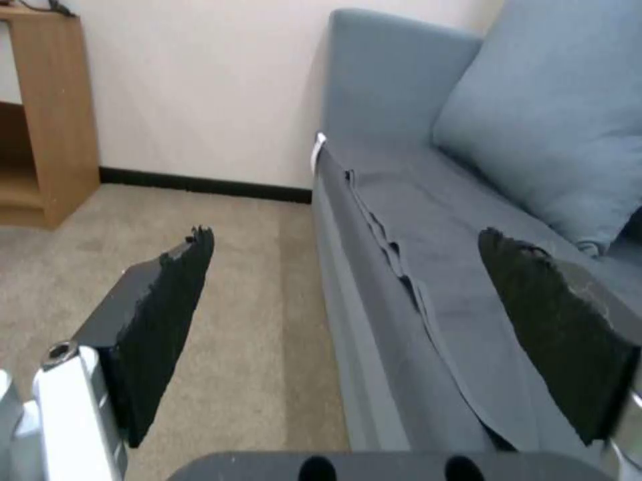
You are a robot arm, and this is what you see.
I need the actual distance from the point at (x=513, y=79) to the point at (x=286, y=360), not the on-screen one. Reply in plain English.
Straight-line distance, the point at (x=513, y=79) to the point at (x=286, y=360): 773 millimeters.

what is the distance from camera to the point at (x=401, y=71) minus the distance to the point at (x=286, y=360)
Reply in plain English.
Depth-wise, the point at (x=401, y=71) exceeds the point at (x=286, y=360) by 364 millimeters.

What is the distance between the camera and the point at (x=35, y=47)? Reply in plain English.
From the viewpoint of this photo, the point at (x=35, y=47) is 875 millimeters away.

